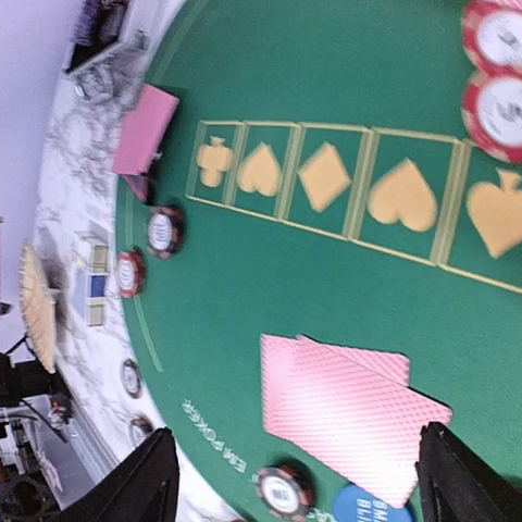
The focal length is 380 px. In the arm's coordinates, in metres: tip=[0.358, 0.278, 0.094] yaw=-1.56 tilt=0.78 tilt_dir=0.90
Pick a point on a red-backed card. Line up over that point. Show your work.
Red-backed card: pixel (359, 421)
Spot straight below the gripper: (410, 372)
Gap right in the picture ≈ -0.025 m
Gap up in the picture ≈ -0.030 m
Picture right, in the arm's axes = (cos(yaw), sin(yaw)) = (cos(-1.56), sin(-1.56)) = (0.011, -1.000)
Picture up, in the arm's axes = (-sin(yaw), cos(yaw)) = (1.000, 0.011)
Move = gap right * picture right + gap up * picture up = -0.025 * (0.011, -1.000) + (-0.030) * (1.000, 0.011) = (-0.030, 0.025) m
New position = tip + move = (0.358, 0.278) + (-0.030, 0.025) = (0.328, 0.303) m
Length of the move = sqrt((-0.030)^2 + 0.025^2) = 0.039 m
Lined up before moving (within 0.02 m)? 0.039 >= 0.02, so no
